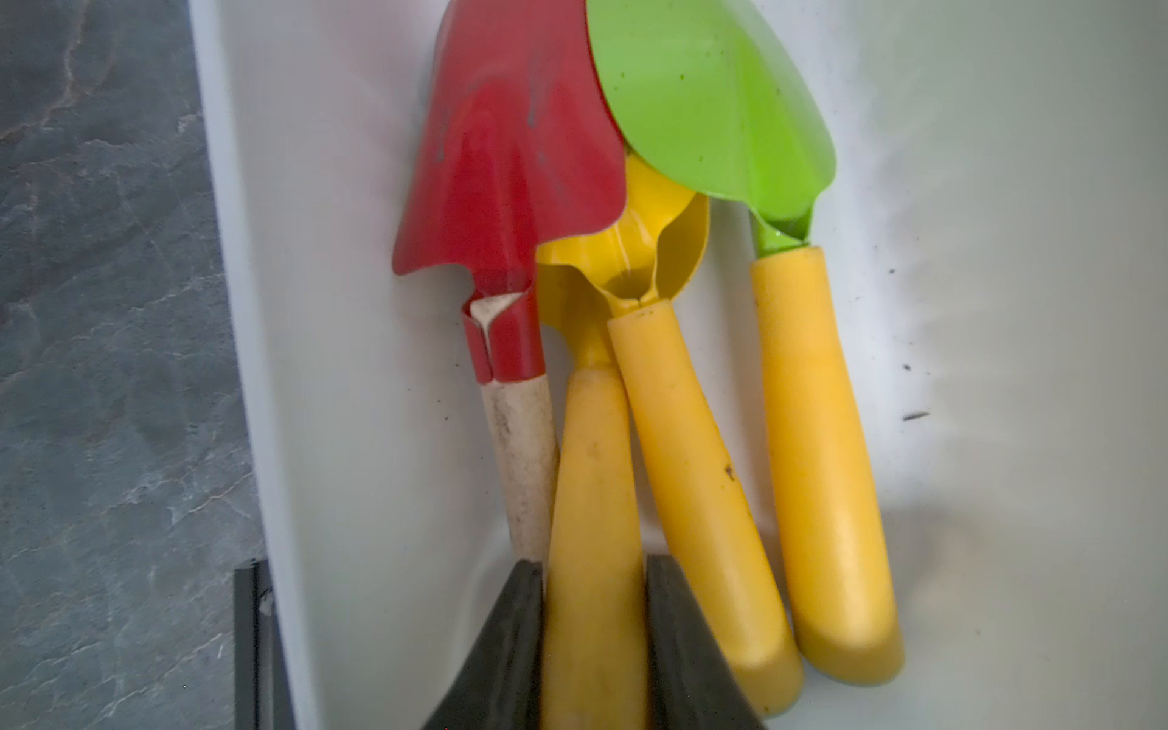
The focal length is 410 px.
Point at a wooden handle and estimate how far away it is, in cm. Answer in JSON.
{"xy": [821, 469], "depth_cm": 10.0}
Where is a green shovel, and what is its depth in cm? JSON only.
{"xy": [712, 104], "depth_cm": 10.0}
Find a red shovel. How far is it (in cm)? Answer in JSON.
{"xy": [521, 156], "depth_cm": 10.0}
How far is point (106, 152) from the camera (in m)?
0.15
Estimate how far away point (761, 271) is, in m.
0.10
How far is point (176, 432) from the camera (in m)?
0.15
